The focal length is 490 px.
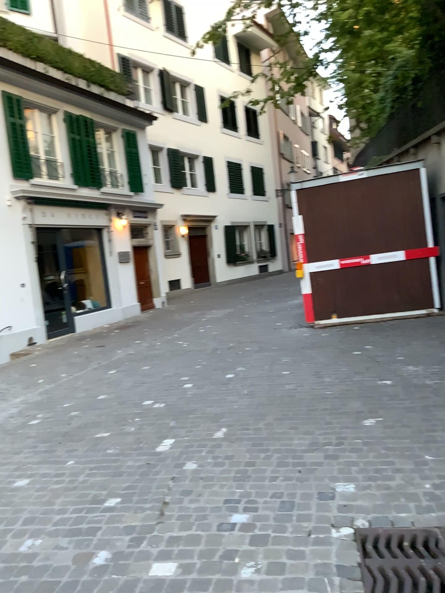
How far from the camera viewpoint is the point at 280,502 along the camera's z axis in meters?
2.69

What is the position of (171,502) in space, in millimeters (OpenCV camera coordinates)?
(-287, 1222, 2834)

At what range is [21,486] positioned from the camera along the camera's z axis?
3307 mm

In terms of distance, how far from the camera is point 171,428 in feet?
13.5

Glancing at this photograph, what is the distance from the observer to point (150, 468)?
335 centimetres

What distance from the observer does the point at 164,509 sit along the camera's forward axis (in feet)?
9.09

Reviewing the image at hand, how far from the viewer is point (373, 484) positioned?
2779 millimetres

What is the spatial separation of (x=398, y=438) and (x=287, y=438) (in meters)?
0.77

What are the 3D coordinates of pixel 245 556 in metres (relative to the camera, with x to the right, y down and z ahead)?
(0.11, 1.23, 2.27)

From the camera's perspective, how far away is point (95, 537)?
2590 millimetres

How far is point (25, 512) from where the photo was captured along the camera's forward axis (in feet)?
9.66

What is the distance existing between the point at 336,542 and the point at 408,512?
0.46 m

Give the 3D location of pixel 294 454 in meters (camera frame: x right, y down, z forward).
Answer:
(0.49, 1.10, 3.30)

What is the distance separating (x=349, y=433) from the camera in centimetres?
353
